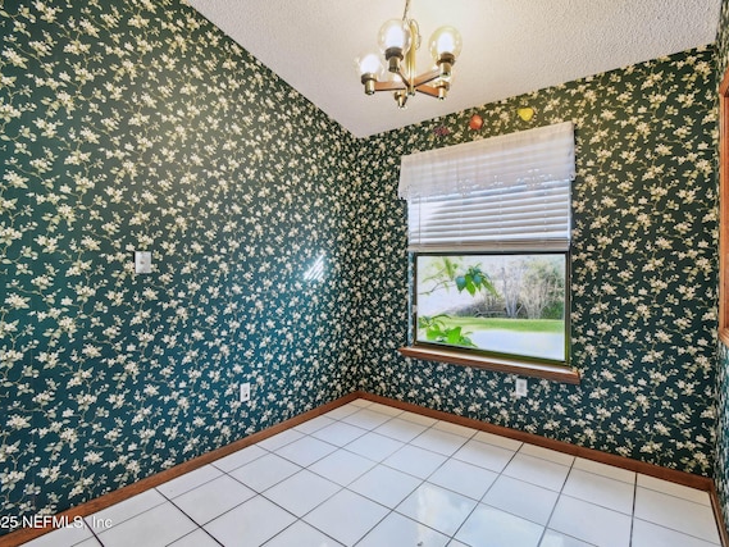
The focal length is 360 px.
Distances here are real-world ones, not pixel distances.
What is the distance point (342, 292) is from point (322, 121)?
5.09 ft

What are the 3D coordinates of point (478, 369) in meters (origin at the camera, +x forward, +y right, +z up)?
(2.80, 0.90, -0.75)

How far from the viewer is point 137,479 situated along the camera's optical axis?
2096 millimetres

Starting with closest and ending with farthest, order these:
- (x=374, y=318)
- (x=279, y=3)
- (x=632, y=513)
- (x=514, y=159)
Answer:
(x=632, y=513) < (x=279, y=3) < (x=514, y=159) < (x=374, y=318)

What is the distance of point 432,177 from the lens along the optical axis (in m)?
3.02

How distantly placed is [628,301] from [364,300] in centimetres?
211

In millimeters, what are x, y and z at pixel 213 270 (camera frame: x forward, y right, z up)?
(2449, -995, 17)

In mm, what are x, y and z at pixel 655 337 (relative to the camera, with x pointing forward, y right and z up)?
(2123, 1773, -390)

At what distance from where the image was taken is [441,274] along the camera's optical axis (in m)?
3.14

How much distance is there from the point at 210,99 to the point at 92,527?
2.49 meters

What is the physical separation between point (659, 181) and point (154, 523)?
3.36m

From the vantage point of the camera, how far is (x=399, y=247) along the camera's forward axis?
10.7 ft

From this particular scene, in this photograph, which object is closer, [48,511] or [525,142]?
[48,511]

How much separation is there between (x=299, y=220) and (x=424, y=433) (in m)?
1.95

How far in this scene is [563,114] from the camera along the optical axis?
2.47m

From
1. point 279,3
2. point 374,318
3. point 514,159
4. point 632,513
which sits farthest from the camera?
point 374,318

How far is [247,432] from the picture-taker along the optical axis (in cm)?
266

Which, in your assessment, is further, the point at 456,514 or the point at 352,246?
the point at 352,246

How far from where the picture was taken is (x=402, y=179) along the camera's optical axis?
3.19 m

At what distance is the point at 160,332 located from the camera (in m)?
2.20

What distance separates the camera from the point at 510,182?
264cm

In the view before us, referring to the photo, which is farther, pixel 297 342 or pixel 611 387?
pixel 297 342

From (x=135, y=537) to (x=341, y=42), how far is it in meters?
2.99
